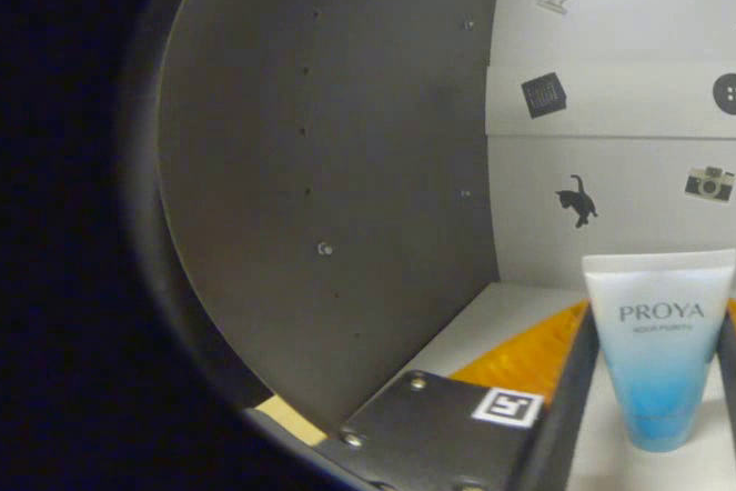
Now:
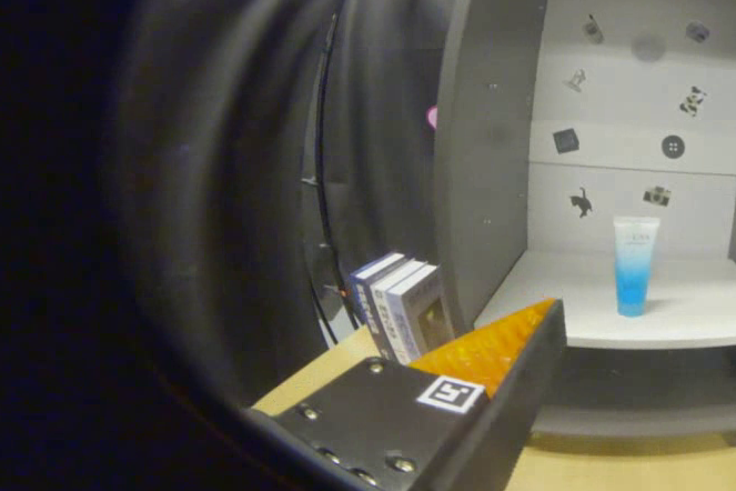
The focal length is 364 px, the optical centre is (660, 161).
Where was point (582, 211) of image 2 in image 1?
[579, 216]
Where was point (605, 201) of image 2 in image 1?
[619, 197]
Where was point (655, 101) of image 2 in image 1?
[694, 21]
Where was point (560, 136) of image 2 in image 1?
[533, 87]
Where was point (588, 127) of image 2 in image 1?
[583, 69]
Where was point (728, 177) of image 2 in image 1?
out of view
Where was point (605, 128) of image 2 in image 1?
[612, 69]
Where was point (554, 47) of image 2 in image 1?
out of view
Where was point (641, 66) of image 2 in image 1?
out of view
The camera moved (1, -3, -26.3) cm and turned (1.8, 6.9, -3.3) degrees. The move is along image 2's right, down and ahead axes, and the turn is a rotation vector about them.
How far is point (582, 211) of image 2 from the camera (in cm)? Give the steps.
Same point in image 1: (579, 216)
Lens distortion: too large to triangulate
Estimated depth: about 58.1 cm
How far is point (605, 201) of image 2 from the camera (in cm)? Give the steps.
Same point in image 1: (619, 197)
Lens distortion: small
Without the rotation = (619, 197) rotated by (-1.8, -6.9, 3.3) degrees = (571, 206)
Parallax in x = 571 - 605 = -34 px
Pixels from centre = 571 - 660 = -89 px
Depth = (focal length * move right - pixels from centre * move ahead) / parallax = (364 * 1 - (-89) * (-26.3)) / (-34) = (364 - 2340.7) / (-34) = -1976.7 / (-34) = 58.1 cm
